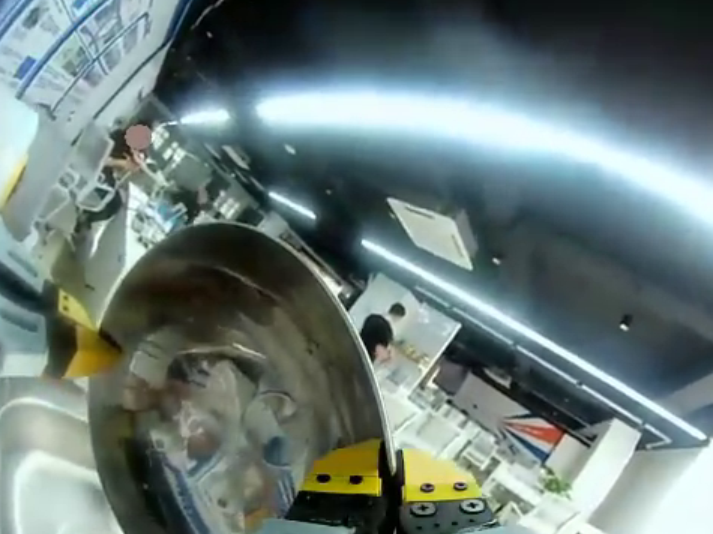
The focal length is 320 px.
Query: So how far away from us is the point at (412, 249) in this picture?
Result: 4.45 meters
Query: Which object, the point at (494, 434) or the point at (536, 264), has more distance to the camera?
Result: the point at (494, 434)
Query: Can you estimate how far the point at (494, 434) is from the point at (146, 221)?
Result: 5.55 meters
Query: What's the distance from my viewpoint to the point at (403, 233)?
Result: 4.29 meters
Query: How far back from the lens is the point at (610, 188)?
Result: 1.63 meters
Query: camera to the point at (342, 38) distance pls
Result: 2.21 meters
